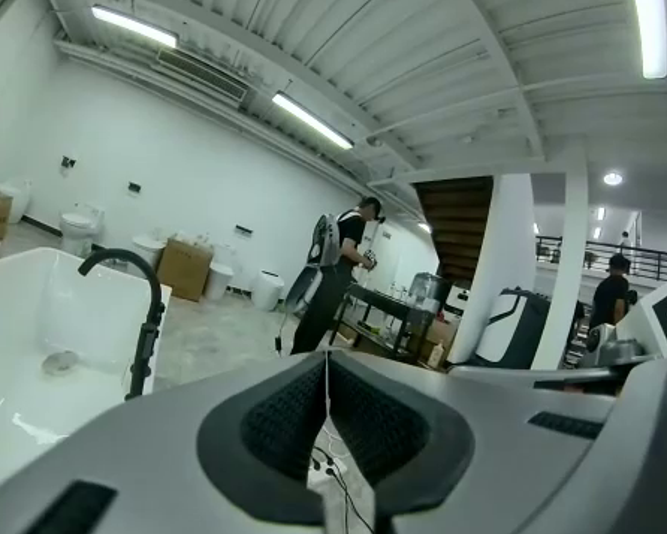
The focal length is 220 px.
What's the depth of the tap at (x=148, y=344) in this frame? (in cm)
That's 35.9 centimetres.
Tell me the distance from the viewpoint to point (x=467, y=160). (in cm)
About 239.6 centimetres.
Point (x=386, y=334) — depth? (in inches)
Approximately 105.5 inches.
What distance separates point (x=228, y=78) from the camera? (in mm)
Point (x=228, y=78) sits about 2054 millimetres away.
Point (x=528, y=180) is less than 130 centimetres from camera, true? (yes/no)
no
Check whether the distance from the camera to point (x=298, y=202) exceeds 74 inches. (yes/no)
yes
